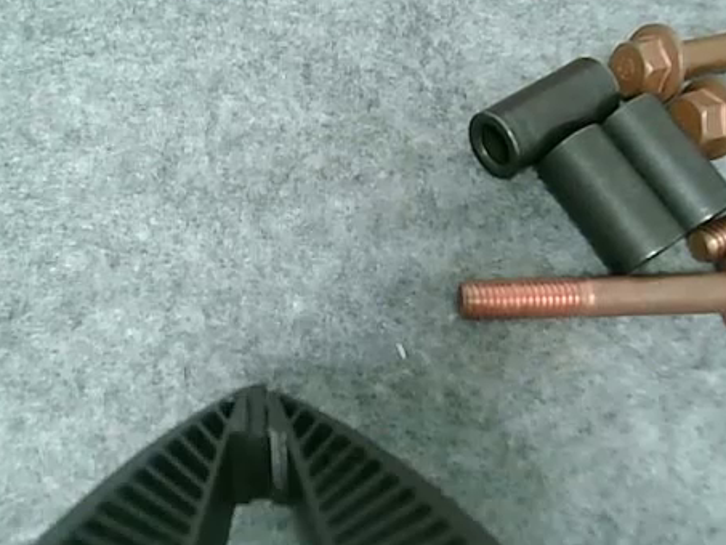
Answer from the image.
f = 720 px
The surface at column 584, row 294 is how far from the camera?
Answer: About 17 centimetres.
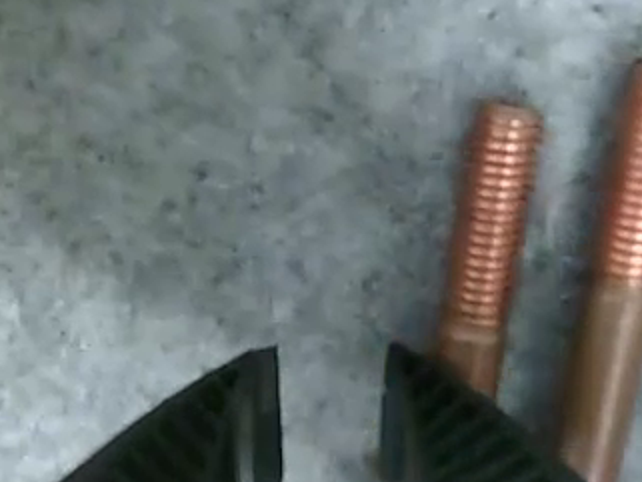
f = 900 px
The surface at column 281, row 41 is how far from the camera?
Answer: About 12 centimetres.
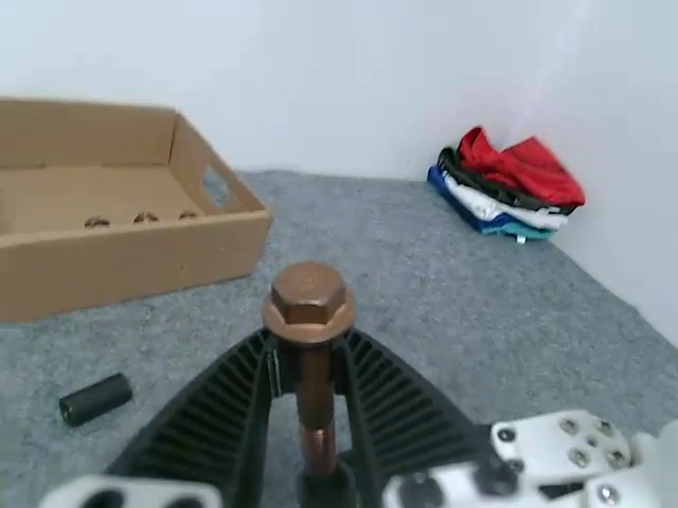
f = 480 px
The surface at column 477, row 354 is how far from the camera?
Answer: About 45 centimetres.
